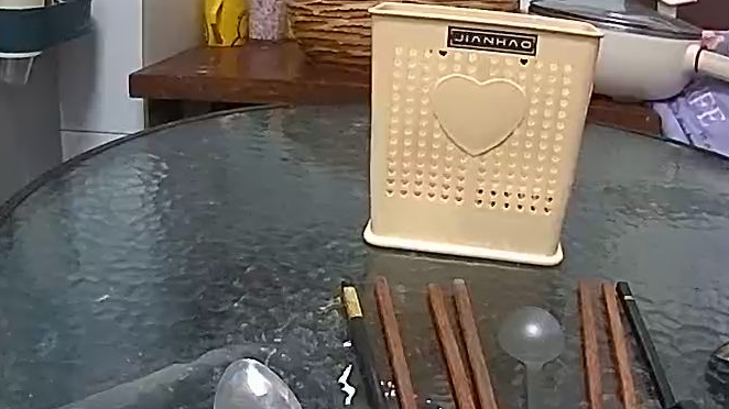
Question: Is the cream perforated utensil holder near 479,100 most distant from the right or left edge of the photo?
Answer: left

Question: Could the gripper sweep through the whole left half of the photo and hit the cream perforated utensil holder near 479,100?
Answer: no

